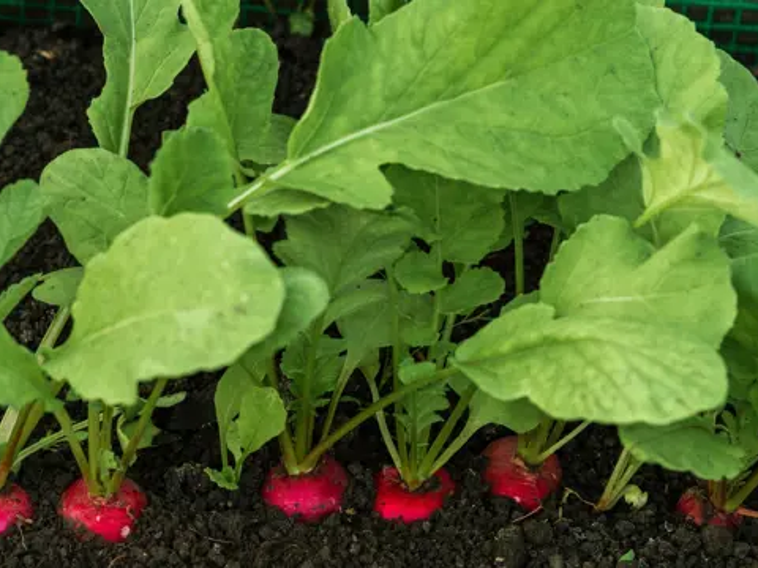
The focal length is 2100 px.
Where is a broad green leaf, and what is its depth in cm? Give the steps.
Position in the image: (594, 366)
Opposite edges: (458, 351), (724, 382)
Size in pixels = sqrt((724 - 458)^2 + (382 - 351)^2) = 268 px
True size ≈ 7.3 cm
Distance = focal length * true size / size in pixels = 2100 * 7.3 / 268 = 57.2 cm
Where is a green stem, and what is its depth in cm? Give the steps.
Position in the image: (371, 414)
Opposite edges: (299, 464), (455, 368)
Size in pixels = sqrt((455 - 299)^2 + (464 - 368)^2) = 183 px
True size ≈ 6.0 cm
Distance = focal length * true size / size in pixels = 2100 * 6.0 / 183 = 68.9 cm
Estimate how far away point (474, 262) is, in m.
0.649
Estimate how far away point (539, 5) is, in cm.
62.8
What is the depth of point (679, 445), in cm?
60.4
